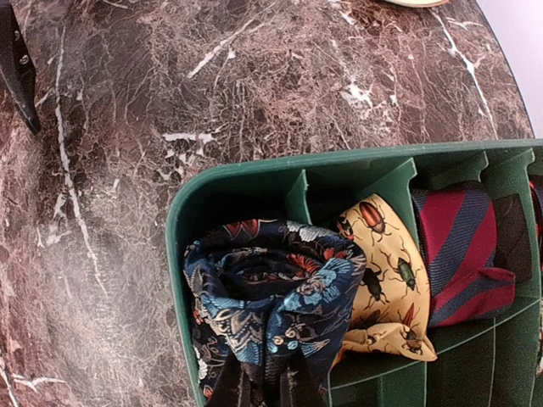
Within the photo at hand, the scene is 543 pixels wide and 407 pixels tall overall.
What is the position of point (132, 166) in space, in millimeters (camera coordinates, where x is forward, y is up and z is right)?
(205, 29, -100)

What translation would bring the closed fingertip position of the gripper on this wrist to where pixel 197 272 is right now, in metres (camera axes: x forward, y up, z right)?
(0.004, 0.028, -0.024)

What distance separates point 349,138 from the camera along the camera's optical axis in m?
0.219

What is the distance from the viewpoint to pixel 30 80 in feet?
0.424

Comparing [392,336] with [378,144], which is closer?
[392,336]

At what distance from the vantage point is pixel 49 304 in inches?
7.29

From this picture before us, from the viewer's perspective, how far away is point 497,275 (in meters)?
0.115

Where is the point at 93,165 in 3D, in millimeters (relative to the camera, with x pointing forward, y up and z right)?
(203, 31, -135)

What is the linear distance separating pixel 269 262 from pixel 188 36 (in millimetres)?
215

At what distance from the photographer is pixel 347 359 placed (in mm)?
147

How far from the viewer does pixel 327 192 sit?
0.627 ft

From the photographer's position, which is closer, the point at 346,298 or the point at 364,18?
the point at 346,298

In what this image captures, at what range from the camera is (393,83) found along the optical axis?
23.0 cm

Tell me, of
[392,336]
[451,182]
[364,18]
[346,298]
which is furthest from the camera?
[364,18]

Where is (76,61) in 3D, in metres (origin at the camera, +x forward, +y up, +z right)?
(0.215, 0.136, -0.178)

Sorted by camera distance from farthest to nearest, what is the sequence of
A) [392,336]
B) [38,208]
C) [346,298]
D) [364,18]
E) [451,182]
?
[364,18], [38,208], [451,182], [392,336], [346,298]

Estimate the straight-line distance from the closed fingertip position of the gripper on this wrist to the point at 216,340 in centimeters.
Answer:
1.8

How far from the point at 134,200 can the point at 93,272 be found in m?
0.065

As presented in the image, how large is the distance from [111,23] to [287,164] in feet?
0.816

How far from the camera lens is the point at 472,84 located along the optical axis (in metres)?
0.239

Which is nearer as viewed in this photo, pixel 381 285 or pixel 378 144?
pixel 381 285

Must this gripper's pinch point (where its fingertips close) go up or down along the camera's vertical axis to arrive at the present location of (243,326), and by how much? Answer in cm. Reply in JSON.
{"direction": "up", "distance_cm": 1.8}

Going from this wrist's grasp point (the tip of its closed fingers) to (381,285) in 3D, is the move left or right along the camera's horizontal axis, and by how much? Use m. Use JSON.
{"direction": "right", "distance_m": 0.057}

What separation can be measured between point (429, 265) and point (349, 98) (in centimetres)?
15.1

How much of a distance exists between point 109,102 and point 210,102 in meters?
0.088

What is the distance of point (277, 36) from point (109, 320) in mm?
274

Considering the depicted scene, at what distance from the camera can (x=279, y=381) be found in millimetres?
67
